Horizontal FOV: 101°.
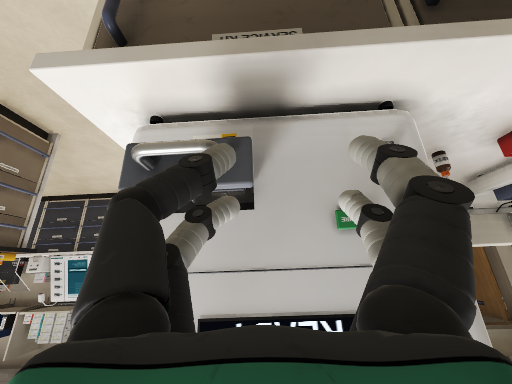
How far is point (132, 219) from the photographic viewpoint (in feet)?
0.214

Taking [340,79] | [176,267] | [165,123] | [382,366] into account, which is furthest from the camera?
[165,123]

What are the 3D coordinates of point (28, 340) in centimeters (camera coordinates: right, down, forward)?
(-329.7, 215.2, 307.8)

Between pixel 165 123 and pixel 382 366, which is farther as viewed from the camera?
pixel 165 123

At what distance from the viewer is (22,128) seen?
159.1 cm

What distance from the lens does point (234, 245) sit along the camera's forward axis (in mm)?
280

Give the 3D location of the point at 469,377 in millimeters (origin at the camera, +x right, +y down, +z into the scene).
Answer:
(27, 23, 27)

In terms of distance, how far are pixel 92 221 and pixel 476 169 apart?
12.767 ft

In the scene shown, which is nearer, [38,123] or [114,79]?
[114,79]

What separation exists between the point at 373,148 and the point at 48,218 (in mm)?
4316

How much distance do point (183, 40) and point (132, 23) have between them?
4.31 inches

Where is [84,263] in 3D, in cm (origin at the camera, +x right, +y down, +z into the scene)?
(-234.9, 97.9, 291.0)

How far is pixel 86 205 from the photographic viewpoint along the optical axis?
10.301 ft

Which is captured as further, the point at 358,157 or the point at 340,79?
the point at 340,79

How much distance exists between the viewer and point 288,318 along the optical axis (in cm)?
24.8

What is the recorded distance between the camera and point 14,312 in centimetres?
297.7

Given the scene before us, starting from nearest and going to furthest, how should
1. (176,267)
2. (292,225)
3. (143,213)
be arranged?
1. (143,213)
2. (176,267)
3. (292,225)

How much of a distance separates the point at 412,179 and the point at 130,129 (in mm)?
456

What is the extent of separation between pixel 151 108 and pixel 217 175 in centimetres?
31.7

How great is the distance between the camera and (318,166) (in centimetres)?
31.2

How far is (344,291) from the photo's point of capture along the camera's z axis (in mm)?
256

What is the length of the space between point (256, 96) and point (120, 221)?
12.60 inches

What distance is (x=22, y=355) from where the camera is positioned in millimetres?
3191
